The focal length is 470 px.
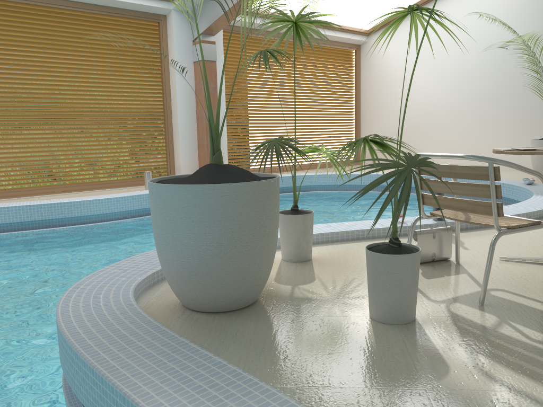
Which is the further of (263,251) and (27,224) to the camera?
(27,224)

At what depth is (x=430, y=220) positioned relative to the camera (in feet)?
13.4

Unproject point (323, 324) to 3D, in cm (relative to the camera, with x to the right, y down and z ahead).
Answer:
(24, 55, 213)

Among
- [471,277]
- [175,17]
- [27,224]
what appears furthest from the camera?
[175,17]

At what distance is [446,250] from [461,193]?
73cm

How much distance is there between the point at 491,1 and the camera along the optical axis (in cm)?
922

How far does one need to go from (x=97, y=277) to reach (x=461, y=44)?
944 centimetres

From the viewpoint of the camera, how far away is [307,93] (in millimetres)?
11096

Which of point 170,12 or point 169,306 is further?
point 170,12

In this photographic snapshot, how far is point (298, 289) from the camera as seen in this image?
2.60 meters

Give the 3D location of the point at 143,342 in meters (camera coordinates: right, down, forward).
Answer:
(-0.49, 0.53, 1.80)

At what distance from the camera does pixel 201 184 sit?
6.76ft

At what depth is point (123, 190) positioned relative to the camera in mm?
7776

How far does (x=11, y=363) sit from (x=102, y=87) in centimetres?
650

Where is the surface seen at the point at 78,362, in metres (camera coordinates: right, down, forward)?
(-0.71, 0.59, 1.74)

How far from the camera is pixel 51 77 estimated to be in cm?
753

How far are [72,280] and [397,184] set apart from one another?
2.97 meters

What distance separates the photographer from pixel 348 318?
2.18m

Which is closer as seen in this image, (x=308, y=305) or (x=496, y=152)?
(x=308, y=305)

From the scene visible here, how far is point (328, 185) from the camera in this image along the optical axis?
29.7ft

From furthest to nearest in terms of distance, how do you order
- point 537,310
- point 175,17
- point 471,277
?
point 175,17 > point 471,277 > point 537,310

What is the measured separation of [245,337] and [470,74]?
369 inches

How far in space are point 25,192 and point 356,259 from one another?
5.93m
